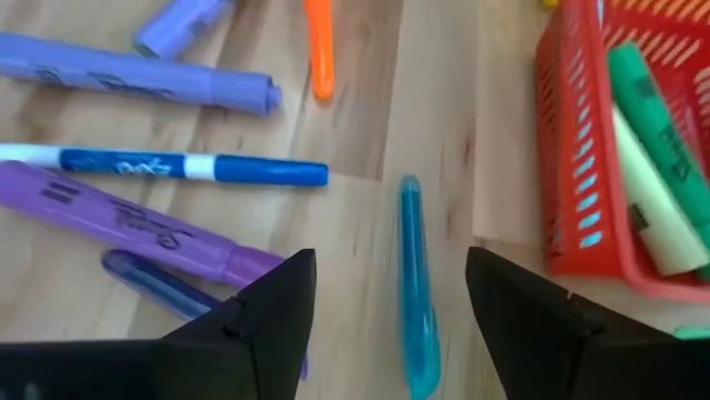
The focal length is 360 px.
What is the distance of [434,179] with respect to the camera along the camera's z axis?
16.9 cm

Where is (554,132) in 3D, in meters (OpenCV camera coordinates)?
(0.087, -0.030, 0.163)

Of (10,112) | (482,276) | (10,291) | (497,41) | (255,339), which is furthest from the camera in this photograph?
(497,41)

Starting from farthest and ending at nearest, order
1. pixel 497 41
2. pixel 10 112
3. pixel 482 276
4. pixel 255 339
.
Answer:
pixel 497 41, pixel 10 112, pixel 482 276, pixel 255 339

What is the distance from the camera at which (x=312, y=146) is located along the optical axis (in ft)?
0.549

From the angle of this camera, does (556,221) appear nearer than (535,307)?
No

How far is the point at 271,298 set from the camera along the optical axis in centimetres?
7.2

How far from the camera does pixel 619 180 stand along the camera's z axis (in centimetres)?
11.3

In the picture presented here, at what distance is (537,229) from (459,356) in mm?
69

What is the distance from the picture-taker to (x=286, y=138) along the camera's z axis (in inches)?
6.57

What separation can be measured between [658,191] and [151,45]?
234 mm

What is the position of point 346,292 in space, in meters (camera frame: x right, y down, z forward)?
(-0.007, 0.039, 0.148)

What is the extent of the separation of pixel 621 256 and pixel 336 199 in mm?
105

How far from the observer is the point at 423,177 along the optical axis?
16.9 cm

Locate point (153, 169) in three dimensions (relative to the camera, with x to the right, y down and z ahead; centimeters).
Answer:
(-8.5, -1.2, 14.5)

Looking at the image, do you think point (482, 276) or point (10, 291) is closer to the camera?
point (482, 276)

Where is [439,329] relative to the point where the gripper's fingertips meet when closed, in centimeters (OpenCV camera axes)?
(2.1, 3.5, 3.8)

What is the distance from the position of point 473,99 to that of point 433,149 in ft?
0.126

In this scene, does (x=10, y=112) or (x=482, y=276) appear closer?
(x=482, y=276)

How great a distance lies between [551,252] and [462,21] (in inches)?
5.35

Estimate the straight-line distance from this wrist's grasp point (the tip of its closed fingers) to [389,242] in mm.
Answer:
48

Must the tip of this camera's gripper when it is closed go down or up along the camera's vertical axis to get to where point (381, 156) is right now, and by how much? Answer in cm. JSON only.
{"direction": "up", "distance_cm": 3.9}

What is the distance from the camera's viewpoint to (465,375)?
5.63 inches

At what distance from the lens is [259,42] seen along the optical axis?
0.597 feet

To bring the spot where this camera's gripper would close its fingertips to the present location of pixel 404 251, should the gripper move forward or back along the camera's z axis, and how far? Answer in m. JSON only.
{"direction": "forward", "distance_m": 0.042}

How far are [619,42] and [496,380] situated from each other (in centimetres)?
18.3

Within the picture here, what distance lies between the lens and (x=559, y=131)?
0.510 ft
